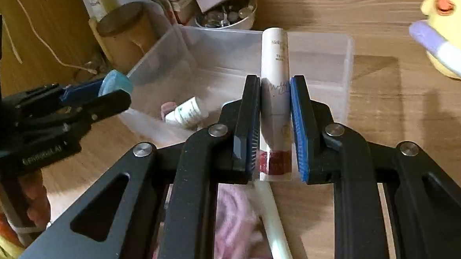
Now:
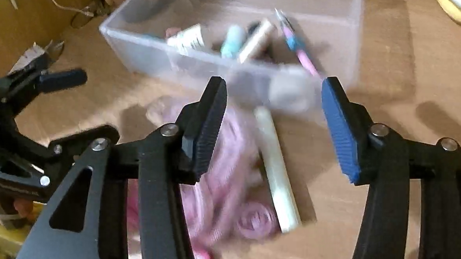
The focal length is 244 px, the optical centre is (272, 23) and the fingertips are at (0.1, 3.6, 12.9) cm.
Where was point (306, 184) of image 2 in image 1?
[301, 241]
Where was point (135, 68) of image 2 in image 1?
[140, 133]
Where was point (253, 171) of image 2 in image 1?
[254, 233]
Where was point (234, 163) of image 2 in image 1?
[238, 229]
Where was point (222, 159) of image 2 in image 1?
[227, 225]
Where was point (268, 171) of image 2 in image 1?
[268, 231]
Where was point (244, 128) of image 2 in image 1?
[245, 201]
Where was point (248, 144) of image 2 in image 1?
[249, 213]
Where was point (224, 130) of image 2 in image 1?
[228, 203]
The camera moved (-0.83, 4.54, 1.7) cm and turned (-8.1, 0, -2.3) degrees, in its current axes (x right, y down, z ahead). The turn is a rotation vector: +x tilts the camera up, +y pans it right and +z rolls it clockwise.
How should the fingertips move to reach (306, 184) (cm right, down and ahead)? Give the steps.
Match in image 1: (301, 241)
Lens distortion: large, but it has little effect on this depth
Without the rotation = (301, 241) rotated by (8.1, 0, 2.3) degrees = (291, 186)
Parallax in x = 291 − 306 = -15 px
Pixels from centre = 291 − 272 = 19 px
Depth = (focal length × move right − pixels from centre × move ahead) ÷ parallax = (244 × (-0.83) − 19 × 1.7) ÷ (-15) = (-202.52 − 32.3) ÷ (-15) = -234.82 ÷ (-15) = 15.7 cm
Right of the camera ≈ 2.6 cm
Down from the camera ≈ 12.4 cm
From the fingertips = (right, down, depth) − fingertips = (2.6, 12.4, 15.7) − (0.1, 3.6, 12.9) = (2.5, 8.8, 2.8) cm
Between the fingers? no
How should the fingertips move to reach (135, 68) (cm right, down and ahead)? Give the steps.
Match in image 1: (140, 133)
Lens distortion: too large to triangulate
Depth by eye ≈ 26.8 cm
Right of the camera ≈ -17.3 cm
Down from the camera ≈ 5.6 cm
From the fingertips = (right, down, depth) − fingertips = (-17.3, 5.6, 26.8) − (0.1, 3.6, 12.9) = (-17.4, 2.0, 13.9) cm
Between the fingers? no
